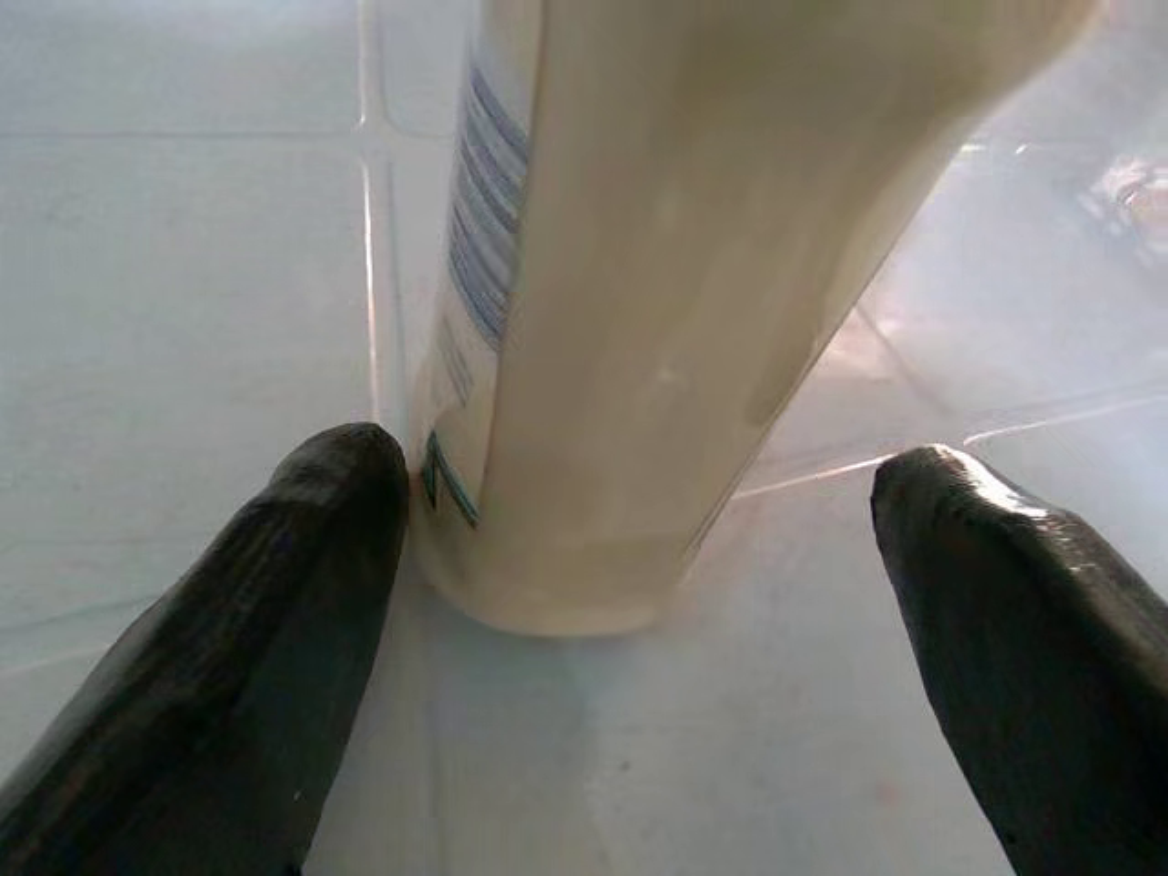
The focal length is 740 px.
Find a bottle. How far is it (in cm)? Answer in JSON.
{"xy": [683, 236], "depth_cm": 5.6}
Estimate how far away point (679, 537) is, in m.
0.083
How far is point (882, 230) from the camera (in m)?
0.068
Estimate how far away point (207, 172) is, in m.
0.140
